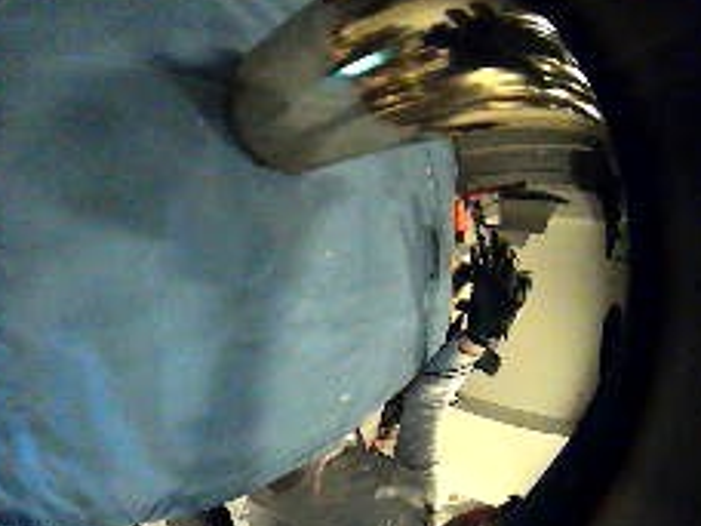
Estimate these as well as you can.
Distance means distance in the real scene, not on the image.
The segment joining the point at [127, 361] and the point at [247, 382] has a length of 4.3 in.
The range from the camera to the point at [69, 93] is 2.5 in.
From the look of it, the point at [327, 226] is 11.1 in from the camera.
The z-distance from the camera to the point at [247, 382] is 7.4 in.
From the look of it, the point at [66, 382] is 2.5 in from the camera.
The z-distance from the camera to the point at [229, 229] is 7.0 in.
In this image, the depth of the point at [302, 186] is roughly 10.0 in.
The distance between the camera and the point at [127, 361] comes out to 4.1 in.
